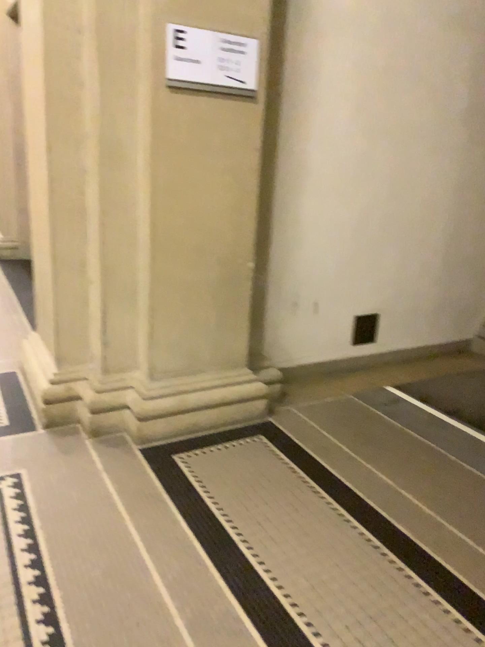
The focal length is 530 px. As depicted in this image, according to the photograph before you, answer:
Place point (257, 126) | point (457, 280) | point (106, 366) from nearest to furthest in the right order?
point (257, 126) < point (106, 366) < point (457, 280)

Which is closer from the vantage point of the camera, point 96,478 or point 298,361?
point 96,478

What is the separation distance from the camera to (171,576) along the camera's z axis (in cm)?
174

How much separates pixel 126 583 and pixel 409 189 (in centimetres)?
271

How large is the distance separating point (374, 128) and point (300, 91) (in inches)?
21.3

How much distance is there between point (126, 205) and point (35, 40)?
819mm

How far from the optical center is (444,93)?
3.24 meters

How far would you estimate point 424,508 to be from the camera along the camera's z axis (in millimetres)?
2176

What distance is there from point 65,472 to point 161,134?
1.51 meters

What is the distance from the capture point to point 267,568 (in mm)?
1801

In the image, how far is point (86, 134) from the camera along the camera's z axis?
239 cm

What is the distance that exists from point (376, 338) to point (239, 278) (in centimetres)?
134

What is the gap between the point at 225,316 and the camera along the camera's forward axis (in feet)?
8.59

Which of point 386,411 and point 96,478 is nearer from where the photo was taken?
point 96,478

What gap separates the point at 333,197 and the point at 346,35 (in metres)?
0.84

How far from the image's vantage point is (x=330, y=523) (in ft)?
6.74

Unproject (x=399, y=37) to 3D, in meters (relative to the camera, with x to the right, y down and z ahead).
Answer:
(0.88, -1.55, 2.98)

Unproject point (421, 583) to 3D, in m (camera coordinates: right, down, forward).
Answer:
(0.60, 0.89, 1.77)

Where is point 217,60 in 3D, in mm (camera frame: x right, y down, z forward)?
(-102, -1074, 2242)

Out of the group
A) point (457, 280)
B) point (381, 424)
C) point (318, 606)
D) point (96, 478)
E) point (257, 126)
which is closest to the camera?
point (318, 606)

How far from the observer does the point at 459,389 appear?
3541mm

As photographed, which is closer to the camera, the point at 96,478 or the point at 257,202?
the point at 96,478

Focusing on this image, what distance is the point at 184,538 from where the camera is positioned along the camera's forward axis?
1.92 metres
